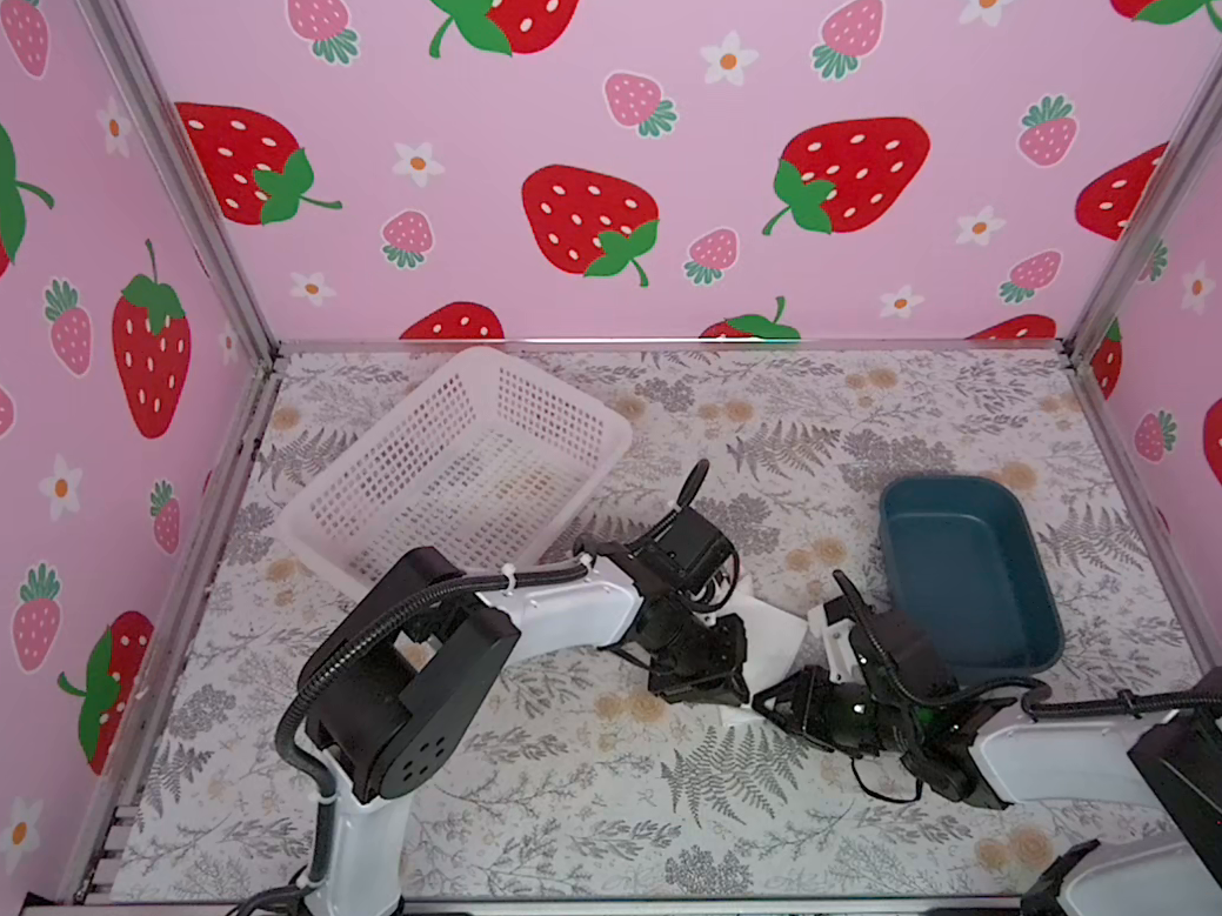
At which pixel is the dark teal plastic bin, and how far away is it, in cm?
(963, 557), 101.0 cm
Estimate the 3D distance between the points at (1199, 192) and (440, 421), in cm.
96.8
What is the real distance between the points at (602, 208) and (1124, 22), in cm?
61.9
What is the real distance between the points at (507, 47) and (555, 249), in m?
0.282
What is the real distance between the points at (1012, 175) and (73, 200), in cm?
104.8
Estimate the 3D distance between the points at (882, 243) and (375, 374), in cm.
72.3
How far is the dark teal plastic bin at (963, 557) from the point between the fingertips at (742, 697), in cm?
32.5
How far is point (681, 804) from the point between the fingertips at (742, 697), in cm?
12.2
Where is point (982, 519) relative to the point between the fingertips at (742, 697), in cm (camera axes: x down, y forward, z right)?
-17.2, 13.6, 30.6
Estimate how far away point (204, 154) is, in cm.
103.6
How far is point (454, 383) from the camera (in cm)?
108.9
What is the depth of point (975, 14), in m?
0.925
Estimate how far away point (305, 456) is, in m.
1.120
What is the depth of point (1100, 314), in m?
1.221
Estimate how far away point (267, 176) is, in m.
1.069
